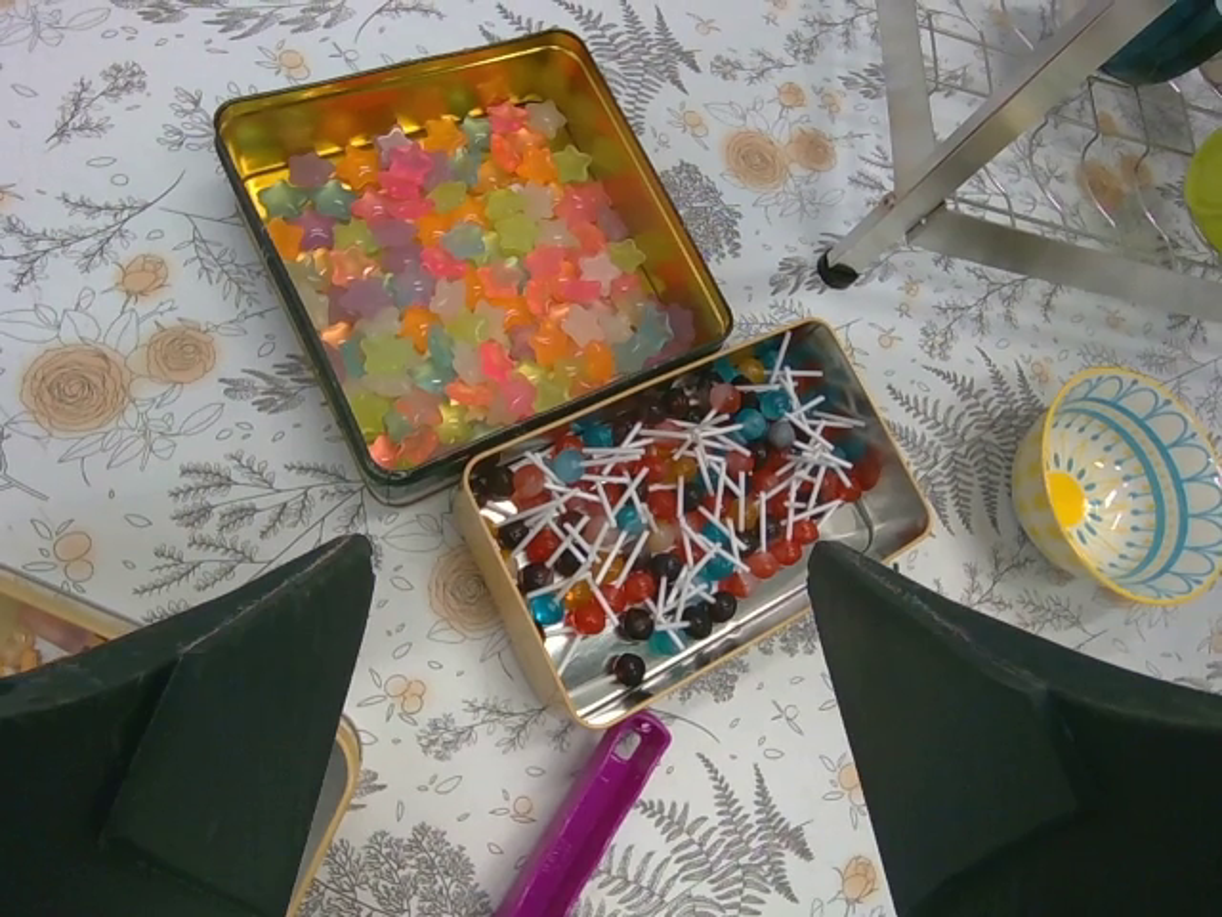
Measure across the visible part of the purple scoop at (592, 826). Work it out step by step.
Real size ≈ 2.3 cm
Edge pixels: (561, 808), (612, 838)
Size in pixels = sqrt((612 - 561)^2 + (838 - 808)^2) = 59 px
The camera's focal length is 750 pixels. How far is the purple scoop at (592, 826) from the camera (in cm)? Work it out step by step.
Depth = focal length * real size / size in pixels = 750 * 2.3 / 59 = 29.2 cm
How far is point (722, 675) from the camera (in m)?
0.347
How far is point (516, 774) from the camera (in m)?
0.312
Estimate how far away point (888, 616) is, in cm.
11.1
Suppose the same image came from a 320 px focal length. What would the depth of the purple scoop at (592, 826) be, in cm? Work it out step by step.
Depth = focal length * real size / size in pixels = 320 * 2.3 / 59 = 12.5 cm
